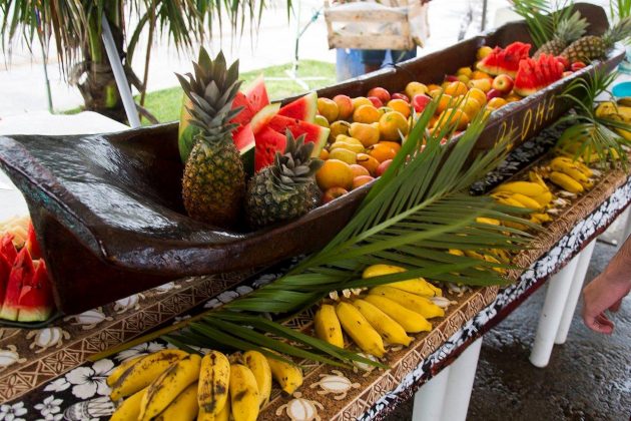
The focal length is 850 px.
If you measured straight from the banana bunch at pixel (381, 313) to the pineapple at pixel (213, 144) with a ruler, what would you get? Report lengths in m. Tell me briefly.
Best guess: 0.39 m.
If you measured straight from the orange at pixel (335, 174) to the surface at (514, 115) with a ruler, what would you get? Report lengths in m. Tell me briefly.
Best guess: 0.47 m.
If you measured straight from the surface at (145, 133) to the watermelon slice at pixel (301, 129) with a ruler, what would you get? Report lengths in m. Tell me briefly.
Best guess: 0.30 m.
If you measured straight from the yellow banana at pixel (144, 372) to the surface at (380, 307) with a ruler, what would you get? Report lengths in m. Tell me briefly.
Best guess: 0.41 m.
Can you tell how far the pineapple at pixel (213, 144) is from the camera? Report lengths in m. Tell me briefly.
That's 1.38 m.
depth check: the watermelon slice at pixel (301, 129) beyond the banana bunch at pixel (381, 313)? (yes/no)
yes
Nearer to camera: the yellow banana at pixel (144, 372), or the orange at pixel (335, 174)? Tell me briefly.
The yellow banana is closer.
